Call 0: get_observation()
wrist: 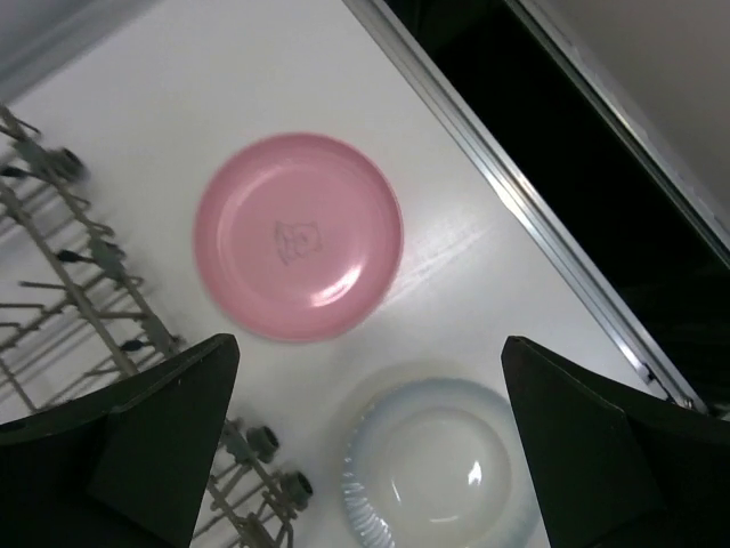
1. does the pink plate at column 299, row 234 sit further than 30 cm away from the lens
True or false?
True.
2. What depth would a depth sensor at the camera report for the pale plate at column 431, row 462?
42.7 cm from the camera.
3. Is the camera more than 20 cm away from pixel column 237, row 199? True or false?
True.
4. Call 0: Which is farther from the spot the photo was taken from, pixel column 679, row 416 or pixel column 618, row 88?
Probably pixel column 618, row 88.
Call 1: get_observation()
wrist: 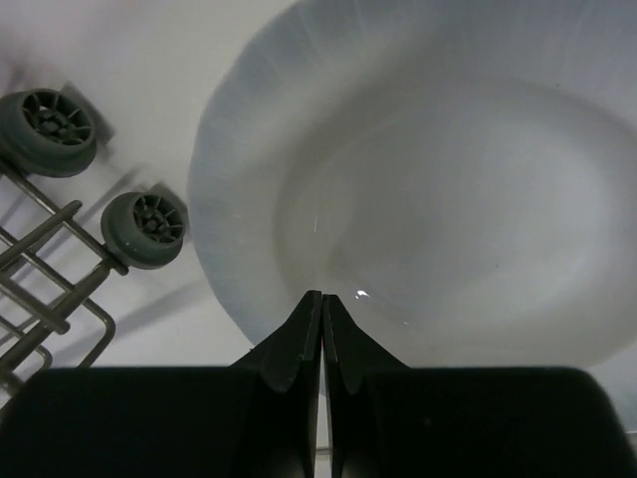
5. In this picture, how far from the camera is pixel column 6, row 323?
I'd estimate 24.8 cm.
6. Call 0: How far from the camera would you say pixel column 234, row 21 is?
I'd say 47.2 cm.
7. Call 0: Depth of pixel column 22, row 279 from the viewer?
Somewhere near 44.2 cm.
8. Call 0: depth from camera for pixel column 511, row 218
45.2 cm or so.
